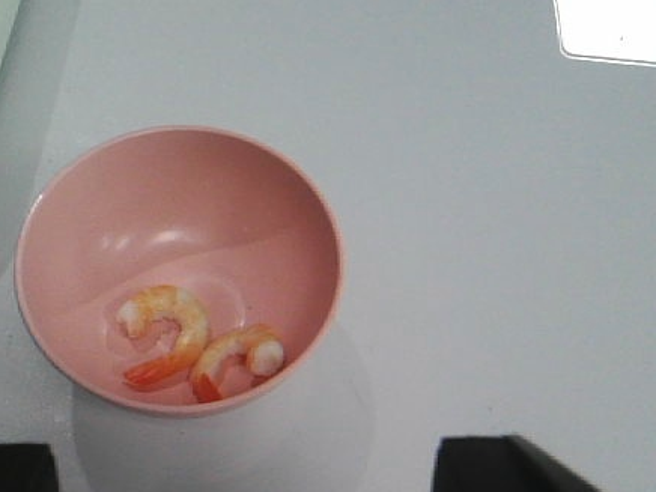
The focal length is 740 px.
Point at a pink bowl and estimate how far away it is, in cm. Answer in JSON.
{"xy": [199, 209], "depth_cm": 35.5}
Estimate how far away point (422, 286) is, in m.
0.368
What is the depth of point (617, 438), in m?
0.336
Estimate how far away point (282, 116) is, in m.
0.413
